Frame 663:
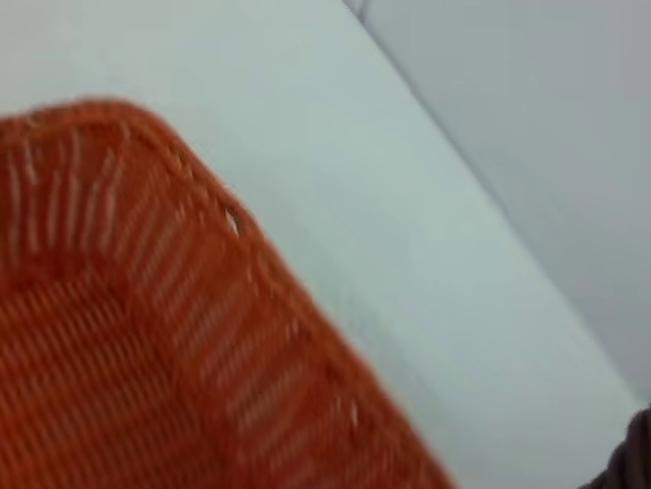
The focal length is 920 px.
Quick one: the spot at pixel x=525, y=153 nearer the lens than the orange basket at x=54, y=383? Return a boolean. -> False
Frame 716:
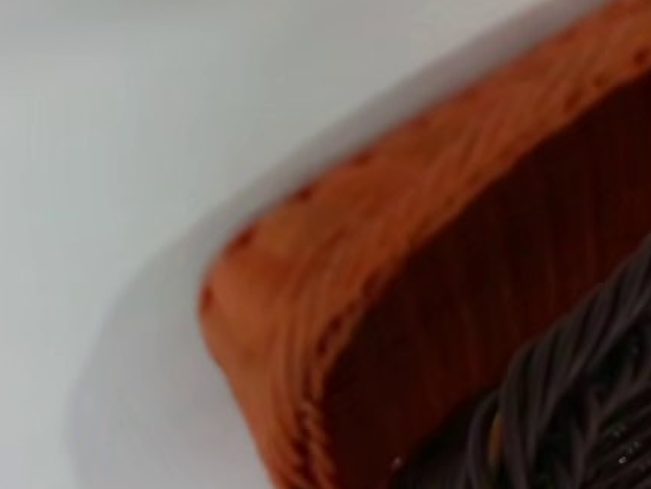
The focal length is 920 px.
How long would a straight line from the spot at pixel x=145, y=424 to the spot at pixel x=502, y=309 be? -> 15.5cm.
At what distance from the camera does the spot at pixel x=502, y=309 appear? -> 37.5cm.
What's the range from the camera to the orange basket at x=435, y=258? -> 34.1cm.
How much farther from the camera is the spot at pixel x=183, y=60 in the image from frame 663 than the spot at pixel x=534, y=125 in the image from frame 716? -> 41.0cm.
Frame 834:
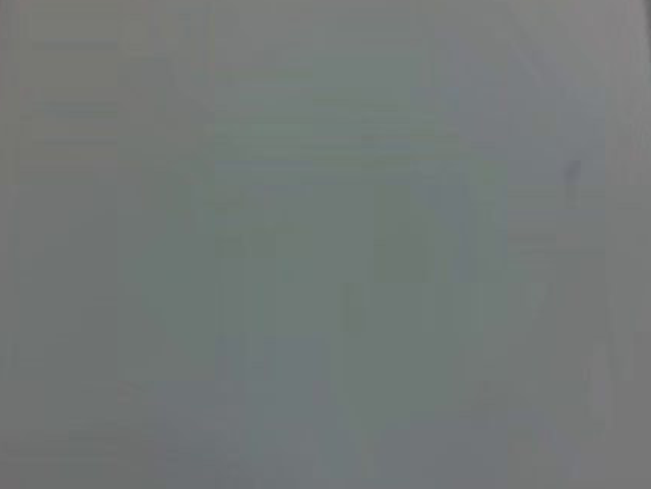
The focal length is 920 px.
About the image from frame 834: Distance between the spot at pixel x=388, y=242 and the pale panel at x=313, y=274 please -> 4.3cm.
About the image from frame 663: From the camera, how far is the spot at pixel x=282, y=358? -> 43.4cm.
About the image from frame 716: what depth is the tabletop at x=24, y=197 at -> 24.6cm.
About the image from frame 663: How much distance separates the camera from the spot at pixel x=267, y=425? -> 44.1cm.
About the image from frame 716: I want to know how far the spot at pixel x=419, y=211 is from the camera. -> 21.3cm.
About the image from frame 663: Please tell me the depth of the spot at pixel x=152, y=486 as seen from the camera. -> 43.2cm.
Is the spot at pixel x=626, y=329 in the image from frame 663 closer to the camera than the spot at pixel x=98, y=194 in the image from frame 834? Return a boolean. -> False
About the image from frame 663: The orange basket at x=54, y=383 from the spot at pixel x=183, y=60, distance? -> 27.8cm.
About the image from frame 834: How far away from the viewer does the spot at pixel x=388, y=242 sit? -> 48.9cm.
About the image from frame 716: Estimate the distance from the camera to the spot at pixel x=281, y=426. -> 20.0cm.
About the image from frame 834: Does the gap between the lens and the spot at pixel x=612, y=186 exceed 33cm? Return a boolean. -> True
